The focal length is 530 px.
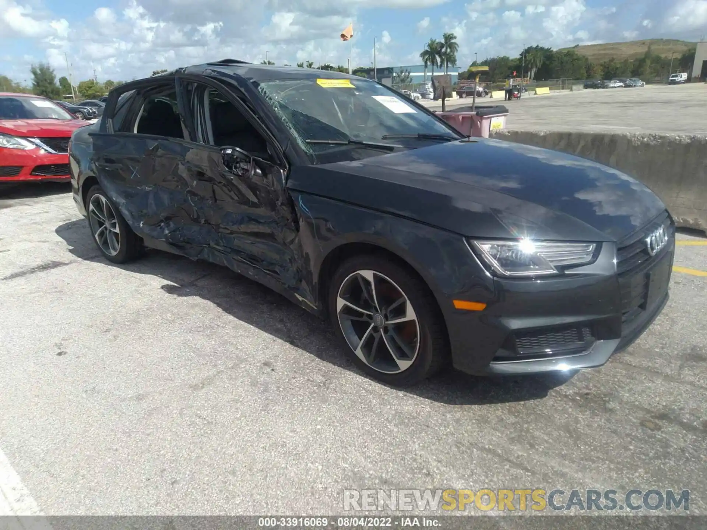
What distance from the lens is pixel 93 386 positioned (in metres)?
3.02

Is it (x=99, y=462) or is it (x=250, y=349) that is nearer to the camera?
(x=99, y=462)

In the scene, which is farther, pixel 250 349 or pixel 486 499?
pixel 250 349

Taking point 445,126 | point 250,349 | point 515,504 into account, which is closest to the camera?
point 515,504

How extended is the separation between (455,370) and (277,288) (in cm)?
125

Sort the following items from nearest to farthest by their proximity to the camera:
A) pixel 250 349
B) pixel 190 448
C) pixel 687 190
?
pixel 190 448 → pixel 250 349 → pixel 687 190

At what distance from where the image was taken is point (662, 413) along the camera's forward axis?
101 inches

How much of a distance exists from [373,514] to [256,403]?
955 mm

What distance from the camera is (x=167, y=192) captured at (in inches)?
163

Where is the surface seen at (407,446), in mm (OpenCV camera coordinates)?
(251, 839, 2426)

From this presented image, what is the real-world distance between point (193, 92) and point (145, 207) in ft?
3.61

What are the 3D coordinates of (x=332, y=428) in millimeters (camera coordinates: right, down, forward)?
(-101, 798, 2562)

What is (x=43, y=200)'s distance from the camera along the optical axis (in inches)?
330

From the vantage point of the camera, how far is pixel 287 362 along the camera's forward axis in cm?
319

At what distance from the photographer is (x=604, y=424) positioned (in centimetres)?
250

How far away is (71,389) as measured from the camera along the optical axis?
300cm

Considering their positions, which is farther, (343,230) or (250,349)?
(250,349)

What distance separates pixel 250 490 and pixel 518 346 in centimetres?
133

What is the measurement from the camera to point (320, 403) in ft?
9.08

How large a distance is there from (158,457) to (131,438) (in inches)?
9.0

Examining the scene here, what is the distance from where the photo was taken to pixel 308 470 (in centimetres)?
230

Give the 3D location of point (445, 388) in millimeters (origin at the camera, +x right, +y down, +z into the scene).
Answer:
(498, 671, 2846)

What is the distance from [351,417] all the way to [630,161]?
15.9 ft
